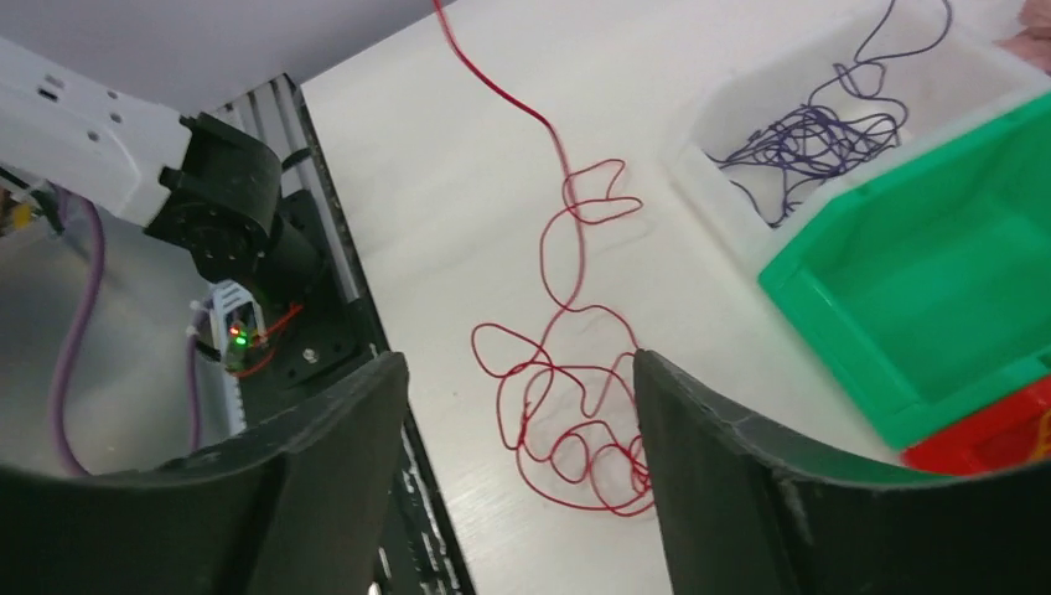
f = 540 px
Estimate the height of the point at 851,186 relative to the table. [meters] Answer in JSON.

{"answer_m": 0.079}

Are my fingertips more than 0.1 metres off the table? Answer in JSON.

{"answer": true}

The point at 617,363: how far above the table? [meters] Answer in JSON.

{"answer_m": 0.000}

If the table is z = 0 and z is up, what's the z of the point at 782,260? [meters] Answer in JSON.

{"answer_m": 0.045}

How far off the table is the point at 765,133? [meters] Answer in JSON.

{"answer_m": 0.018}

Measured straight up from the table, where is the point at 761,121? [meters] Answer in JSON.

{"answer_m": 0.028}

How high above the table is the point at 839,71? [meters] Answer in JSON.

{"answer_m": 0.044}

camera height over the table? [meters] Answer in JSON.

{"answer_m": 0.341}

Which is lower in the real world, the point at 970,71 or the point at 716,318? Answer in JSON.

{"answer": "point at 716,318"}

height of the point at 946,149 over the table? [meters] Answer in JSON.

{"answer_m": 0.079}

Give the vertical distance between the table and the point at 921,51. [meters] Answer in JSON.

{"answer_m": 0.062}

